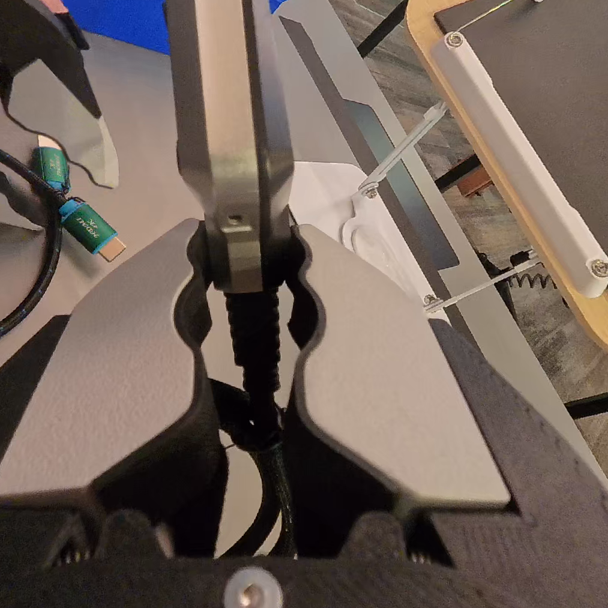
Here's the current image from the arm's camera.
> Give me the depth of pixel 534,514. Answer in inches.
2.6 inches
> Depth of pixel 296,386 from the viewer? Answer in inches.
3.1 inches
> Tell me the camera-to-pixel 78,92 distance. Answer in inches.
7.7 inches
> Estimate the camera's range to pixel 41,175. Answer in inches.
10.5 inches
